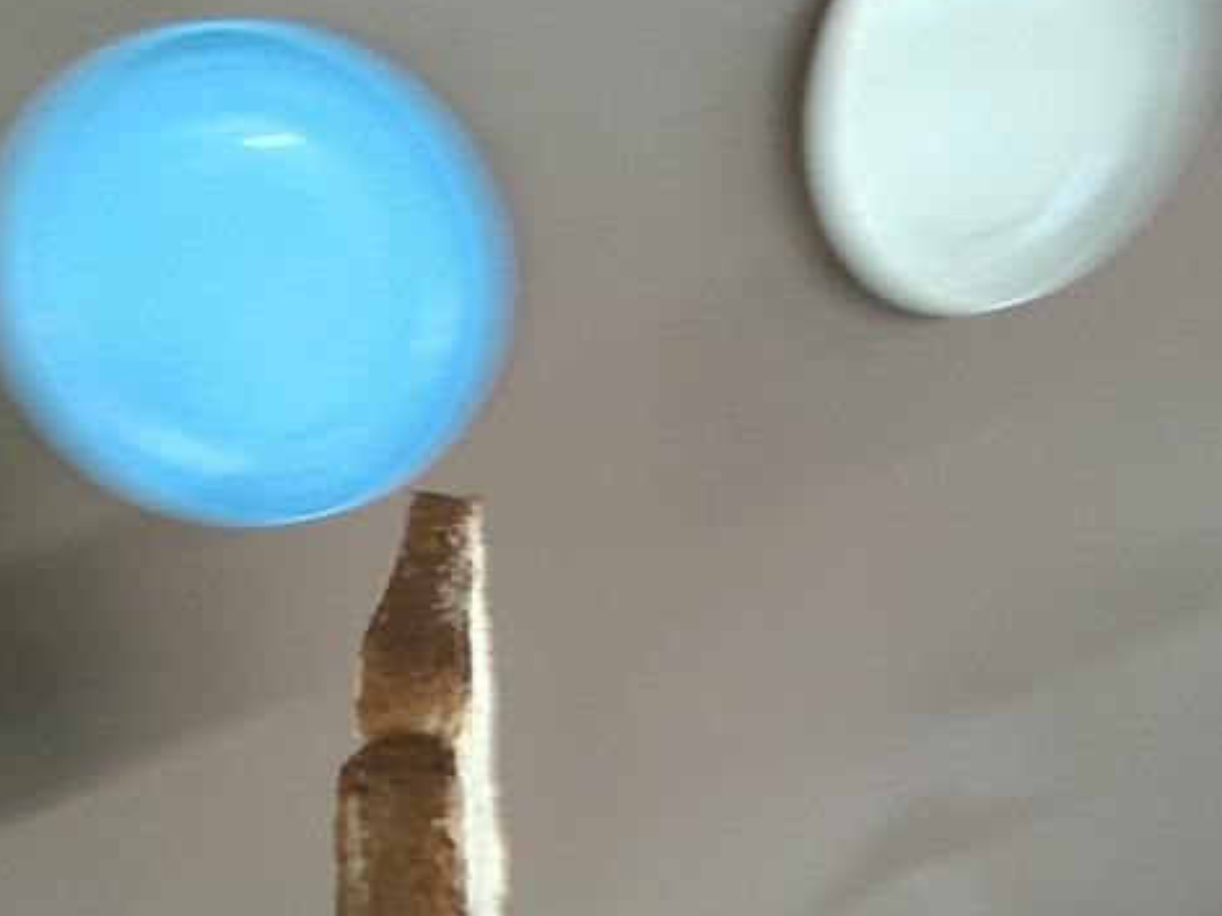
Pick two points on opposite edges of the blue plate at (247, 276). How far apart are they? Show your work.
Physical span ~ 19.9 cm
Opposite edges: (243, 22), (243, 522)
Span in pixels = 522 - 22 = 500 px
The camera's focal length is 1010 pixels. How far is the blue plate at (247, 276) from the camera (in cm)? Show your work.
Depth = focal length * physical span / span in pixels = 1010 * 19.9 / 500 = 40.2 cm
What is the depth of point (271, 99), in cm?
39.1
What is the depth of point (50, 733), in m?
0.494
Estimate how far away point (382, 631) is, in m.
0.161
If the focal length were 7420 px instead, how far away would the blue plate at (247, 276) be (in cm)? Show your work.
Depth = focal length * physical span / span in pixels = 7420 * 19.9 / 500 = 295.3 cm
